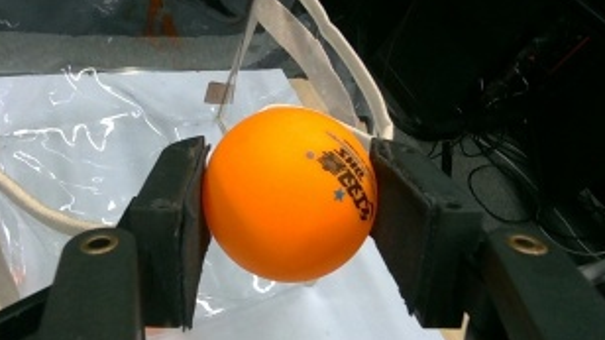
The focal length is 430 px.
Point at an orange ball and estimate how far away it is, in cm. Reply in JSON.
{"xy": [289, 191], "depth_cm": 8.5}
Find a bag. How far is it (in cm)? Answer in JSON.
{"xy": [81, 36], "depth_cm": 38.7}
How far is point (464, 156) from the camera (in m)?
1.660
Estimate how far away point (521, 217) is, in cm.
152.9
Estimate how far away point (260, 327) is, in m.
0.339
